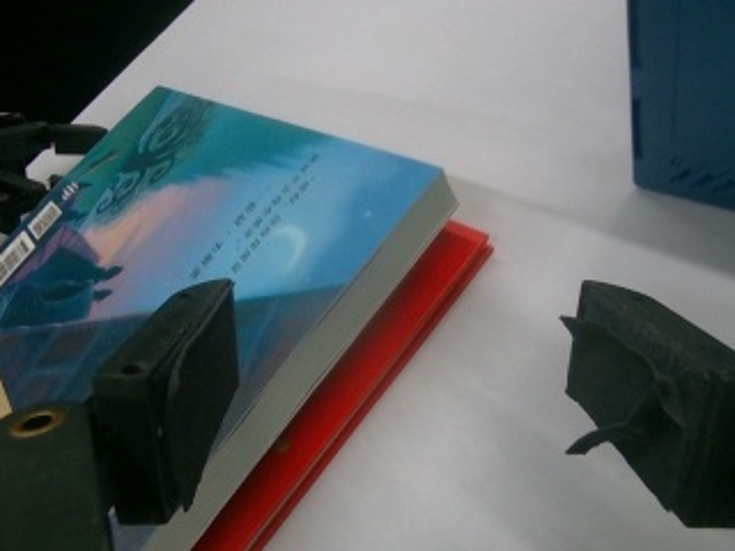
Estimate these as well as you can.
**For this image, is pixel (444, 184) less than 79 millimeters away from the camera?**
no

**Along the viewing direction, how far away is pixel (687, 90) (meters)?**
0.137 meters

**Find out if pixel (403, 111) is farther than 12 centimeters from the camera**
yes

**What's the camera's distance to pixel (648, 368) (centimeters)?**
7.7 centimeters

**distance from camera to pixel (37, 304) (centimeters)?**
23.6 centimeters

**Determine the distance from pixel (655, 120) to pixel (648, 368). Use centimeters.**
10.6 centimeters

